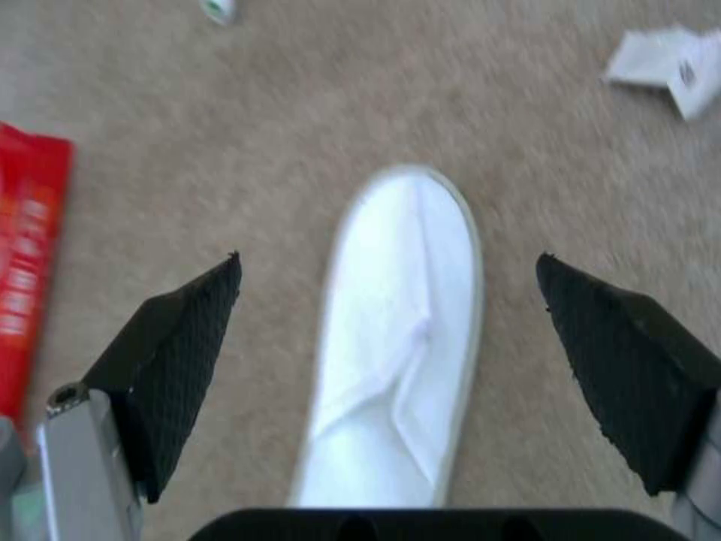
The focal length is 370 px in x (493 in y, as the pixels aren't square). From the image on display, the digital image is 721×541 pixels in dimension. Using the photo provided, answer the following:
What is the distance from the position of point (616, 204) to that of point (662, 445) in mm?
235

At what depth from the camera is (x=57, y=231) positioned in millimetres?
321

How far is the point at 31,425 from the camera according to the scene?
269 millimetres

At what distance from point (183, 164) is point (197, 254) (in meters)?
0.078

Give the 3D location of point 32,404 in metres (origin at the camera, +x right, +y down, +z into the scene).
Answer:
(-0.248, 0.076, 0.268)

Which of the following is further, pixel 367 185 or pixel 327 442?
pixel 367 185

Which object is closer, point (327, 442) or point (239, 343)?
point (327, 442)

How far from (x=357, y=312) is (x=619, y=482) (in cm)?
17.0

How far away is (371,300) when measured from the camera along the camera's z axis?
0.760ft

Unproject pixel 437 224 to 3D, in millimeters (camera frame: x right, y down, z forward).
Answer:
(52, -24, 246)

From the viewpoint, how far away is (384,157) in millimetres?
305

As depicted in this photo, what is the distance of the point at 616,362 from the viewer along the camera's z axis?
0.292 ft

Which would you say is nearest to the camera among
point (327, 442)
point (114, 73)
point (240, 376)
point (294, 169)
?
point (327, 442)

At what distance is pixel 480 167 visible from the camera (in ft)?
0.949

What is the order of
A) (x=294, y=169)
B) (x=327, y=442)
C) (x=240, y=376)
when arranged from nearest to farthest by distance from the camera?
(x=327, y=442)
(x=240, y=376)
(x=294, y=169)

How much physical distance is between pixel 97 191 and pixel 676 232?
18.82 inches

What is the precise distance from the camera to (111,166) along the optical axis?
1.126ft

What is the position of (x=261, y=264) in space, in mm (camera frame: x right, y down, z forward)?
(-79, -3, 284)

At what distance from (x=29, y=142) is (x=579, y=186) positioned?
1.562ft

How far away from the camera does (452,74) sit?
32.7cm

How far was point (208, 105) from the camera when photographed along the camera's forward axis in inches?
13.95

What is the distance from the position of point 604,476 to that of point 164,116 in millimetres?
424
